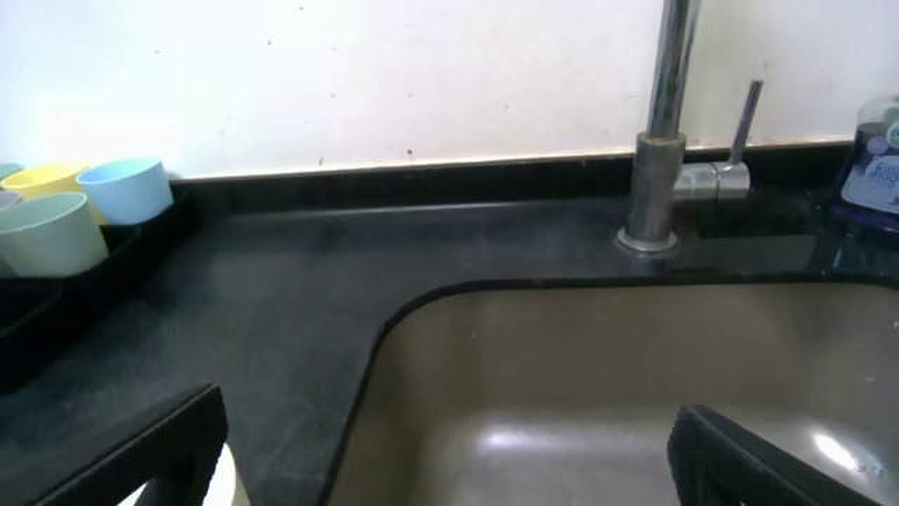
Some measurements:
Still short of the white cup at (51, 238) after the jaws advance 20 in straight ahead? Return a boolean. False
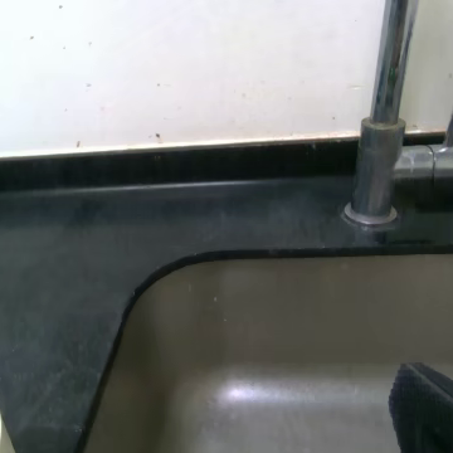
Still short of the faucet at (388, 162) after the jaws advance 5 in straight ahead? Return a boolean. True
